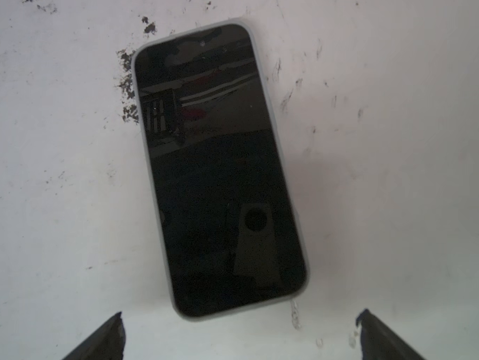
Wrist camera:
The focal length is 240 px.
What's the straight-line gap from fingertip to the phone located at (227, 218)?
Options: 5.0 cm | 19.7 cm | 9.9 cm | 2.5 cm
5.0 cm
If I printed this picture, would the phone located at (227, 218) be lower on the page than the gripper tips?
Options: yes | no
no
